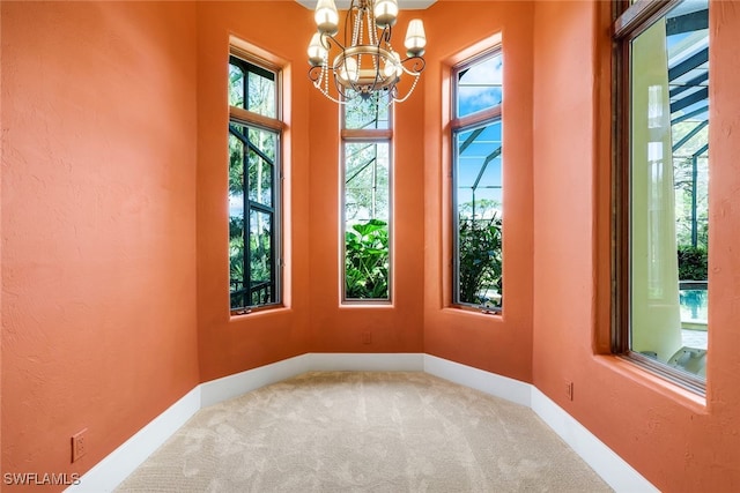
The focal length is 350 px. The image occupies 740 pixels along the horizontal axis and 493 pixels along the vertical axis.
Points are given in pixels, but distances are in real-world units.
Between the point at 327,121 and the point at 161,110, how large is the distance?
1594mm

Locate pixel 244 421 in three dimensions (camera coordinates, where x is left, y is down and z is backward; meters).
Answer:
(0.92, 1.28, -2.56)

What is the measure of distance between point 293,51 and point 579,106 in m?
2.58

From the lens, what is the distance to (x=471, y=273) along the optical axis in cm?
340

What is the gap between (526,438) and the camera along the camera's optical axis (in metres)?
2.35

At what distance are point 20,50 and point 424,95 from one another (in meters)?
2.99

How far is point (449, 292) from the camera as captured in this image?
349cm

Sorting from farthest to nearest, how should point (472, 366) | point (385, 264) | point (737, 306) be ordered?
1. point (385, 264)
2. point (472, 366)
3. point (737, 306)

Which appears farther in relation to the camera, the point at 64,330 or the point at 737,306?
the point at 64,330

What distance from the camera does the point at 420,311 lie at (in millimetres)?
3594

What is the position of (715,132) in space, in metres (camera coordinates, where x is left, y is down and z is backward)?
(-1.38, -0.46, -1.40)

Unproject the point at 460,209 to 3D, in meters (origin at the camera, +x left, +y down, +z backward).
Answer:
(-0.90, -0.37, -3.47)

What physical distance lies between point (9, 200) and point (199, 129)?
1.53m

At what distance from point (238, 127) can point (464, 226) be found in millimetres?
2296

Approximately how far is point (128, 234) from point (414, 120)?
2.68 meters

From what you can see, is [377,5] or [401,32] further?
[401,32]

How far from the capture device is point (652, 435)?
166 centimetres

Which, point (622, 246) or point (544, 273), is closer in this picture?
point (622, 246)

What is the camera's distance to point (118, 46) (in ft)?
6.56

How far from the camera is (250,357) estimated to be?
3.11 metres

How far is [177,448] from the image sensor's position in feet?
7.34

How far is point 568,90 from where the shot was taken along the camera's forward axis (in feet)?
7.73

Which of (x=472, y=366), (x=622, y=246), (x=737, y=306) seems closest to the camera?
(x=737, y=306)
